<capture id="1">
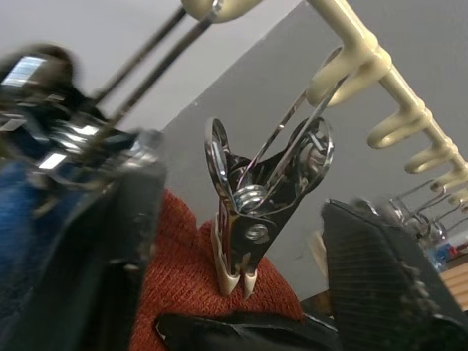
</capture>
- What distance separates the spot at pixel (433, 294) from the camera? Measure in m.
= 0.070
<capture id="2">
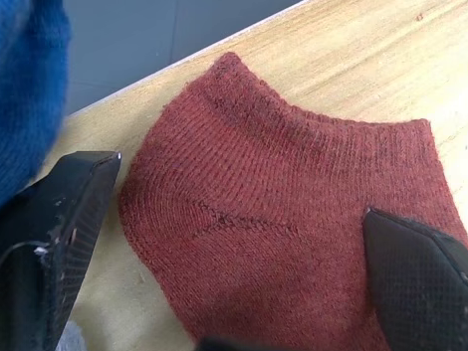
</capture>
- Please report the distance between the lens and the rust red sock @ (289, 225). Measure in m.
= 0.103
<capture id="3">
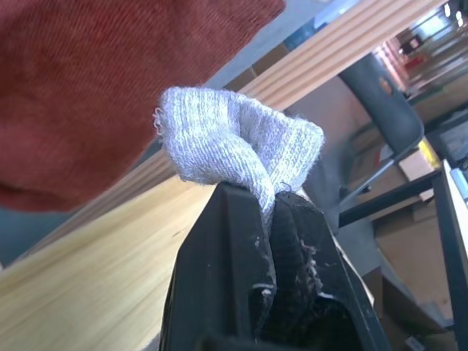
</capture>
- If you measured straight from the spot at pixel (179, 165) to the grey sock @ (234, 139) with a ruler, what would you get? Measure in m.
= 0.015
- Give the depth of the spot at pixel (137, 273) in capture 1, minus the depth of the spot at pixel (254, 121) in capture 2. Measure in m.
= -0.048
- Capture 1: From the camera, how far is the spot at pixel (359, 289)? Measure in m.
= 0.083
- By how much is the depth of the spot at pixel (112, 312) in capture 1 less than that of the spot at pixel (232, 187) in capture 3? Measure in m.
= 0.020
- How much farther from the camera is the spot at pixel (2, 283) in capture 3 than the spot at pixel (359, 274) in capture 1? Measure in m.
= 0.176
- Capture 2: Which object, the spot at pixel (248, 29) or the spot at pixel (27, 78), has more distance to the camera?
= spot at pixel (248, 29)
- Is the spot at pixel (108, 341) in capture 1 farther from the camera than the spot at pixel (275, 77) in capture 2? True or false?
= False.
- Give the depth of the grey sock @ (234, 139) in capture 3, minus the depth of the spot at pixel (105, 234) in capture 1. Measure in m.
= 0.027
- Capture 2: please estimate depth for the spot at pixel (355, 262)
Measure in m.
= 0.102
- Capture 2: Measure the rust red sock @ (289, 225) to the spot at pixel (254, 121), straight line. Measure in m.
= 0.031
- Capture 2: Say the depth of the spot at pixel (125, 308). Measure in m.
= 0.099
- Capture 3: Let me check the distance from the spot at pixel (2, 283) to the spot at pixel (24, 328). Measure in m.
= 0.039
